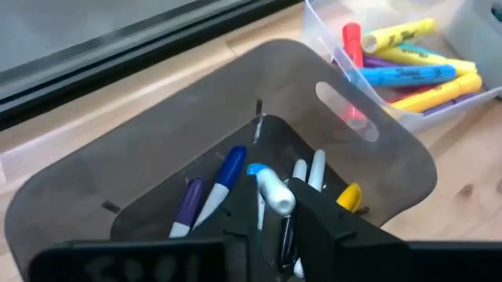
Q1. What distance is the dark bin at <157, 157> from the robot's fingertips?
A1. 11.5 cm

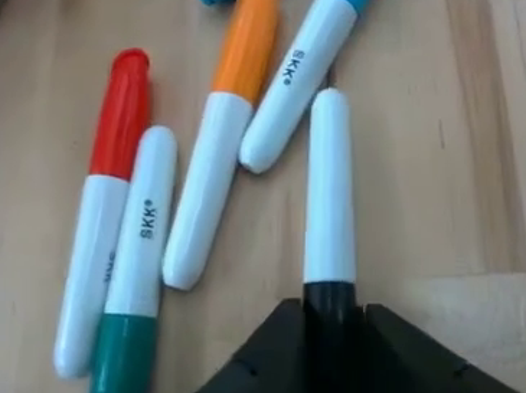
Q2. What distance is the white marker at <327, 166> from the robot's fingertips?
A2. 3.7 cm

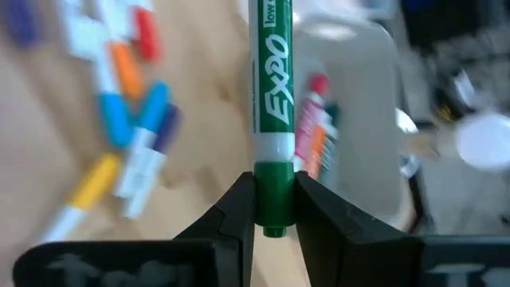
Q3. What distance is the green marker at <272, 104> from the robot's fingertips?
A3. 3.6 cm

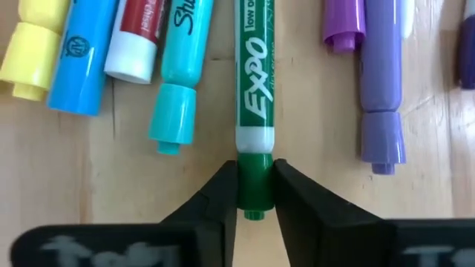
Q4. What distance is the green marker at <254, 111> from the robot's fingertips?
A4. 3.0 cm

